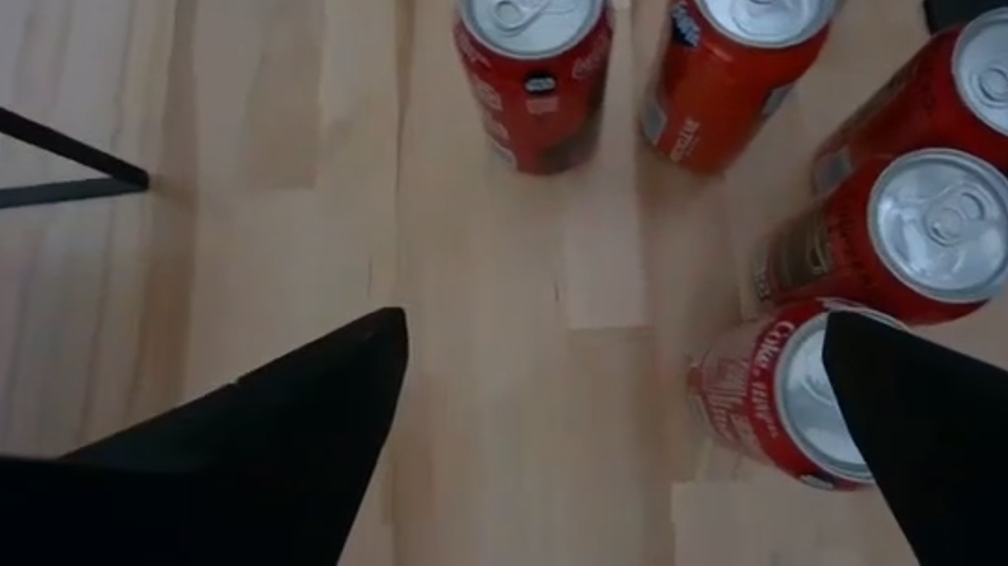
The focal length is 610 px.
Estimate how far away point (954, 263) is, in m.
0.203
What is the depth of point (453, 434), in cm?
30.8
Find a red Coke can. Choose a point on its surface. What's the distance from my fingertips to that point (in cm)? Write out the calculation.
Where the fingertips would meet: pixel (622, 341), depth ≈ 11.0 cm
Red Coke can: pixel (759, 388), depth ≈ 20.1 cm
Ahead = object depth - fingertip depth = 20.1 - 11.0 = 9.1 cm
Right of the fingertips ≈ 5.4 cm
Down from the fingertips ≈ 3.2 cm
Total distance = sqrt(ahead^2 + right^2 + down^2) = sqrt(9.1^2 + 5.4^2 + 3.2^2) = 11.1 cm
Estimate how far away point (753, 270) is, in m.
0.325
